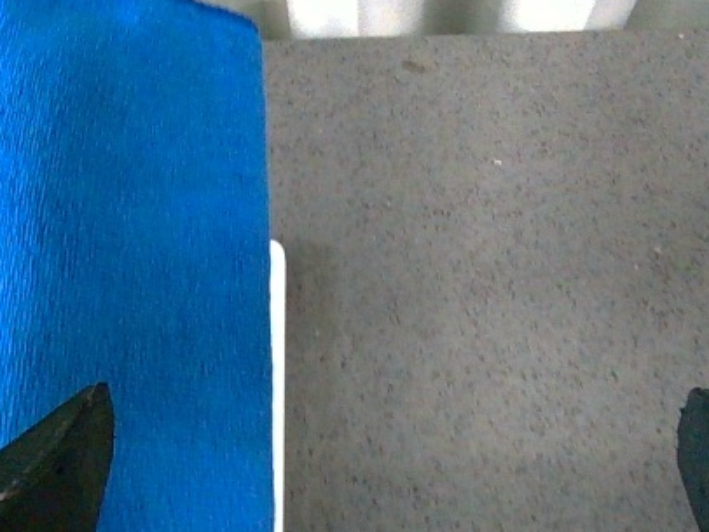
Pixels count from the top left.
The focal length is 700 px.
Question: What's the distance to the spot at pixel <477, 292> from the camera position? Roughly is fine.
Answer: 380 mm

Question: Tell me the distance from the viewpoint to the towel at pixel <98, 241>. Roughly is fine.
Answer: 220 mm

